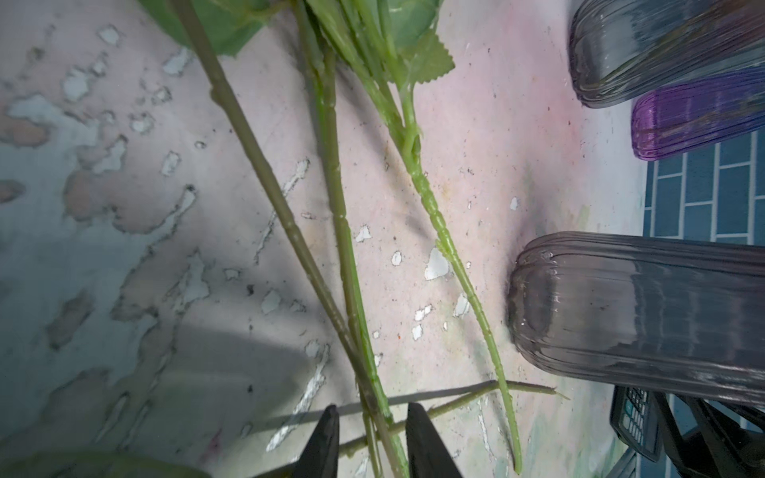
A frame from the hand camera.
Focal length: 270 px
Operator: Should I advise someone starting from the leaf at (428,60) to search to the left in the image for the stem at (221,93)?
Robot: Yes
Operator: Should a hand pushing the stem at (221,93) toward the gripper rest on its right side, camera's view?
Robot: No
